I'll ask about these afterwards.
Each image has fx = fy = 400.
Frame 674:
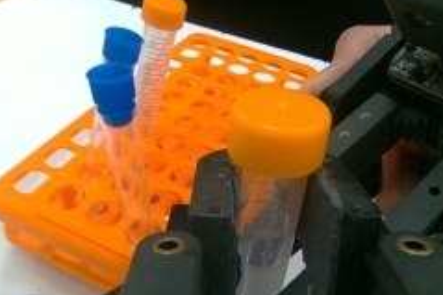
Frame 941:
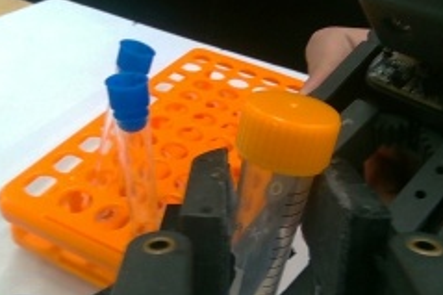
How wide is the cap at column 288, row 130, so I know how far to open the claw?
Looks like 0.8 in.
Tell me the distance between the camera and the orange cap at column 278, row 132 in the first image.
Looks like 3.0 in.
